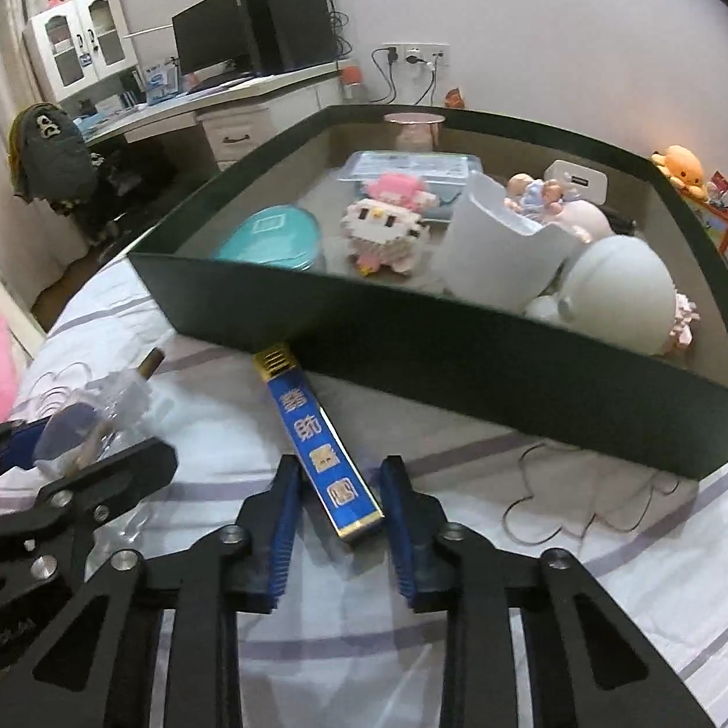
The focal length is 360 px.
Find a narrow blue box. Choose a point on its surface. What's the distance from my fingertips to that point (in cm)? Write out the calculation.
Where the fingertips would meet: at (341, 476), depth: about 12.9 cm
Narrow blue box: at (352, 510), depth: about 10.4 cm
Ahead = object depth - fingertip depth = 10.4 - 12.9 = -2.5 cm
Right of the fingertips: about 0.3 cm
Down from the fingertips: about 0.4 cm
Total distance = sqrt(ahead^2 + right^2 + down^2) = sqrt((-2.5)^2 + 0.3^2 + 0.4^2) = 2.5 cm
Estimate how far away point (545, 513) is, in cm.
10.3
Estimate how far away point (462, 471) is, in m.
0.12
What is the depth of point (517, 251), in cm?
11.5
